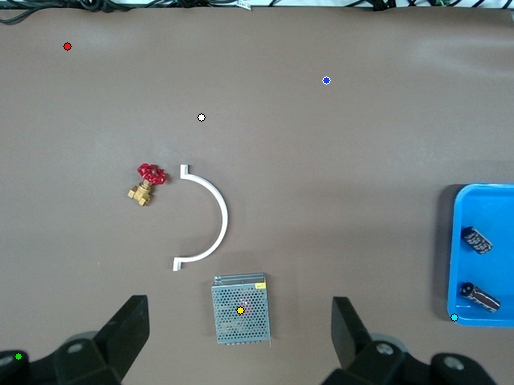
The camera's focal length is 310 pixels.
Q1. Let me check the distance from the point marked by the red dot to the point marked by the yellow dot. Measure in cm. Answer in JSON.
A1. {"value_cm": 58.1}

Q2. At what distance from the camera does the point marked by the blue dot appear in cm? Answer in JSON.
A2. {"value_cm": 56.9}

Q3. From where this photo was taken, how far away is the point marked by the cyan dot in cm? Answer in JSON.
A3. {"value_cm": 56.7}

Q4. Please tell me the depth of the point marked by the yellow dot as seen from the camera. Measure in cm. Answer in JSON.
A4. {"value_cm": 56.9}

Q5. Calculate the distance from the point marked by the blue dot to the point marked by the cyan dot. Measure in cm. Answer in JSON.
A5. {"value_cm": 49.5}

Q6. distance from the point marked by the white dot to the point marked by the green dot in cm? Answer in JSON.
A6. {"value_cm": 51.8}

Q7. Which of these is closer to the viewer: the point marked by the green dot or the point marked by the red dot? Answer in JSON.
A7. {"value": "point marked by the green dot"}

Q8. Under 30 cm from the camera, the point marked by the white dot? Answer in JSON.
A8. {"value": false}

